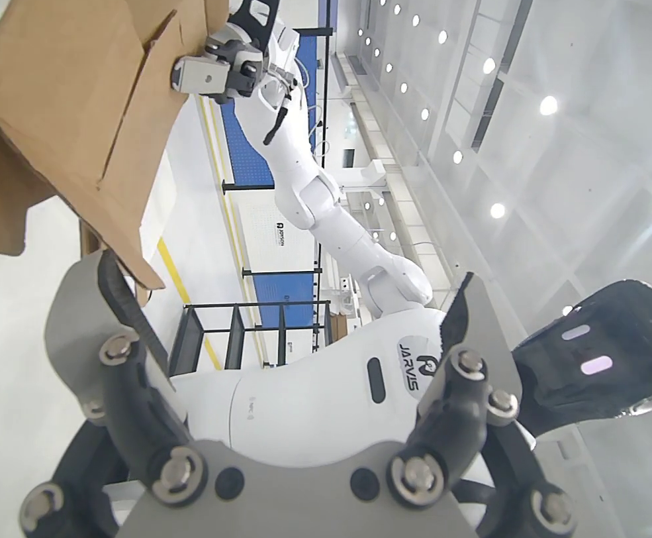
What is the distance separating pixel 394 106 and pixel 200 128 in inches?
200.38

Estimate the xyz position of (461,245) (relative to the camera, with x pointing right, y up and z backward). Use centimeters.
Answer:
(219.1, 38.1, -525.6)

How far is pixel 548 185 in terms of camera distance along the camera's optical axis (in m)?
4.039

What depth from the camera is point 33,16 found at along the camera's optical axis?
7.9 centimetres

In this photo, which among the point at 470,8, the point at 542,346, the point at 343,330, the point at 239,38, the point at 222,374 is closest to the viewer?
the point at 239,38

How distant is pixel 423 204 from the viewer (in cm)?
590.5

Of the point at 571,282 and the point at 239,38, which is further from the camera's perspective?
the point at 571,282

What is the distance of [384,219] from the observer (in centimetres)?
626.5

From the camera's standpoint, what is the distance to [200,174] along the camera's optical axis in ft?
8.807

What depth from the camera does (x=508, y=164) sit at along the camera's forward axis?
4.525 m

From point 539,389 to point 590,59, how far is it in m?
4.619

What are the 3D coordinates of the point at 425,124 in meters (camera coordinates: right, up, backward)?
(1.830, 2.633, -5.811)

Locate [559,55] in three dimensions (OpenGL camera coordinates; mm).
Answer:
(2791, 2534, -3684)

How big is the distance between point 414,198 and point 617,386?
19.392 ft

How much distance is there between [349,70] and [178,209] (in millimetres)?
6443

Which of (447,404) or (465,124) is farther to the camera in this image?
(465,124)

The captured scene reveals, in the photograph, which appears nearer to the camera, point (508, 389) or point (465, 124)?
point (508, 389)

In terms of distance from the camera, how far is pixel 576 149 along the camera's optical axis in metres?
3.694

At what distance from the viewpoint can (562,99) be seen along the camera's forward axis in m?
3.738

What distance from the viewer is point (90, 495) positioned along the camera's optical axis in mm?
62

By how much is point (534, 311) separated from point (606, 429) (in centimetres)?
150.0

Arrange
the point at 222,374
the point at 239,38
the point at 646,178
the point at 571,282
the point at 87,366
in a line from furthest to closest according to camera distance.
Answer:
1. the point at 571,282
2. the point at 646,178
3. the point at 222,374
4. the point at 239,38
5. the point at 87,366

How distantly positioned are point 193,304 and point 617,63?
15.675 feet
